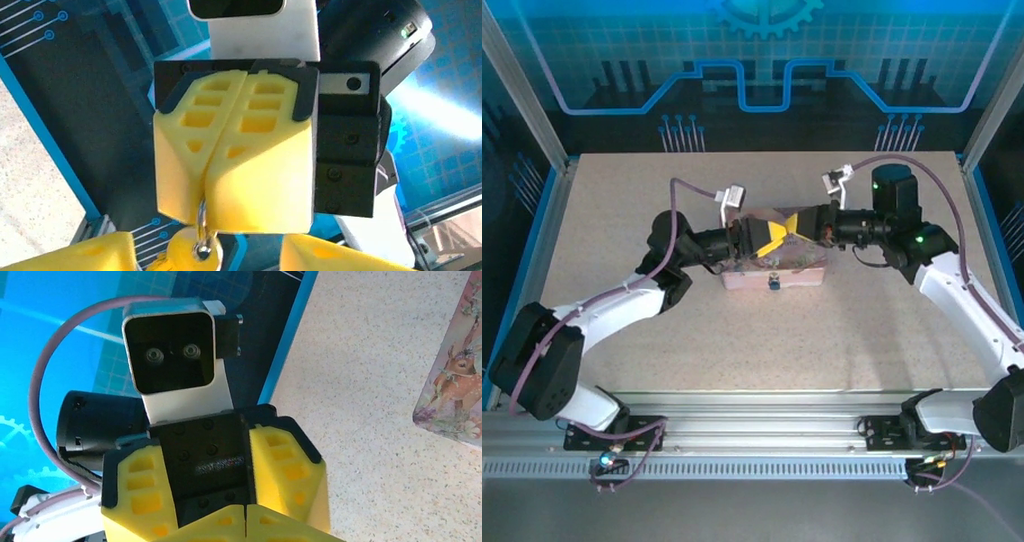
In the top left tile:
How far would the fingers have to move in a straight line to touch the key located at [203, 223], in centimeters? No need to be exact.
Approximately 1cm.
